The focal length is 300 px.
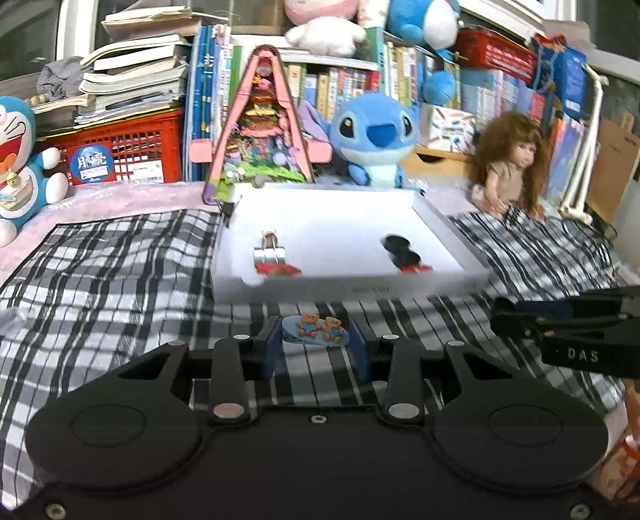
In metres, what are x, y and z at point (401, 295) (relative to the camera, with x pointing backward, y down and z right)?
(-0.289, 0.044, 0.084)

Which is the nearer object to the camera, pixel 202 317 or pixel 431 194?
pixel 202 317

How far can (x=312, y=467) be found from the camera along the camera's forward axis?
0.044 metres

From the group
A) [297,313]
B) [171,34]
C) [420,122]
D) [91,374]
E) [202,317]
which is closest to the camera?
[91,374]

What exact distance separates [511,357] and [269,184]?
0.392 meters

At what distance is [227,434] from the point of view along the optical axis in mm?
51

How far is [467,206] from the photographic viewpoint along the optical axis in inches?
21.69

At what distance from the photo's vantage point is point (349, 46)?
1.557 ft

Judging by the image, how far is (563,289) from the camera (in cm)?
33.2

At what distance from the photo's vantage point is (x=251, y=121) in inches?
16.05

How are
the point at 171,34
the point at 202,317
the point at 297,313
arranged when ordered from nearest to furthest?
the point at 202,317
the point at 297,313
the point at 171,34

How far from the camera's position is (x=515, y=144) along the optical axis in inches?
18.69

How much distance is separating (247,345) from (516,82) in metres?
0.820

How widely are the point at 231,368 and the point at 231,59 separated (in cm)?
51.3

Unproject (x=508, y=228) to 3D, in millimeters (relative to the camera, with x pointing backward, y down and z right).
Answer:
(-473, -45, 353)

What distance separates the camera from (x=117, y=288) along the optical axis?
10.01 inches

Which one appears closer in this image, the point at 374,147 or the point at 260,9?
the point at 374,147

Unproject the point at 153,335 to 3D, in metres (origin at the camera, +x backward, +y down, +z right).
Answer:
(-0.218, 0.071, -0.139)

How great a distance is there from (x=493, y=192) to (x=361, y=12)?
46.9cm

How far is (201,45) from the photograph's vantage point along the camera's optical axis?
1.265 ft

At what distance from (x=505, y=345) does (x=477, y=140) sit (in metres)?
0.512

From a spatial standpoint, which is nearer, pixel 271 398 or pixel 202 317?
pixel 271 398

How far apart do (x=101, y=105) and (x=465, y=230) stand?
0.647 m
